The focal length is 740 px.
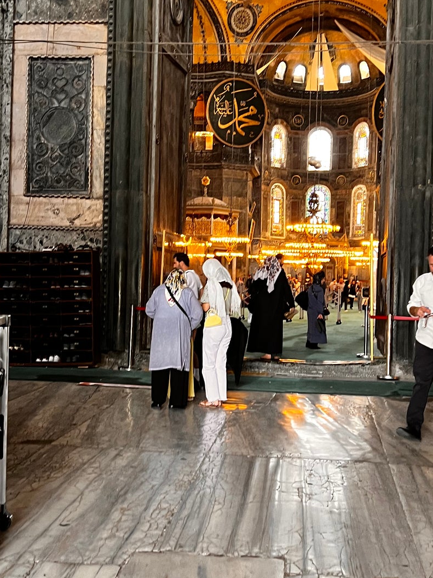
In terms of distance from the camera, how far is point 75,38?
426 inches

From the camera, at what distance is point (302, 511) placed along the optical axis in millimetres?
4513

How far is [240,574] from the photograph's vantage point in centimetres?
358

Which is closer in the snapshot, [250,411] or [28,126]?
[250,411]

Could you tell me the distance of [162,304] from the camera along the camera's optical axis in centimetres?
749

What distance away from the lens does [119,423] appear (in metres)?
6.89

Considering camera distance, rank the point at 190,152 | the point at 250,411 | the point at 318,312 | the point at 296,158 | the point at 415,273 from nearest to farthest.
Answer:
the point at 250,411 → the point at 415,273 → the point at 318,312 → the point at 190,152 → the point at 296,158

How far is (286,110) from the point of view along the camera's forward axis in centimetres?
4218

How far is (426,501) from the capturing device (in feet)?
15.6

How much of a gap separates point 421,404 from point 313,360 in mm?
5090

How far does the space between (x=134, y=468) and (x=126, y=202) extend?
5728 millimetres

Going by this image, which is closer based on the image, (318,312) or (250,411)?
(250,411)

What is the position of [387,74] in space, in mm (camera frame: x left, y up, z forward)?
(-2605, 3257, 11230)

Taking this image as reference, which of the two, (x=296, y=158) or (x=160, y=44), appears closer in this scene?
(x=160, y=44)

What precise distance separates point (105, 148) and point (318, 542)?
7729mm

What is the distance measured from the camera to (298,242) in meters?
40.8

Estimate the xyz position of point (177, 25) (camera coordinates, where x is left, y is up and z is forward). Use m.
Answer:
(0.62, 4.23, 11.91)

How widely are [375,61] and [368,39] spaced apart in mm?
20823

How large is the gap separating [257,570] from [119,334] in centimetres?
704

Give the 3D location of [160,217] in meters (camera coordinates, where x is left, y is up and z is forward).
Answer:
(0.84, 1.08, 11.07)

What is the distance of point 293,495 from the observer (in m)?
4.84

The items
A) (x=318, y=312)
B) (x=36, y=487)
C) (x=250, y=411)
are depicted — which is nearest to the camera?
(x=36, y=487)

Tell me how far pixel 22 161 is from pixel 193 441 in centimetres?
630
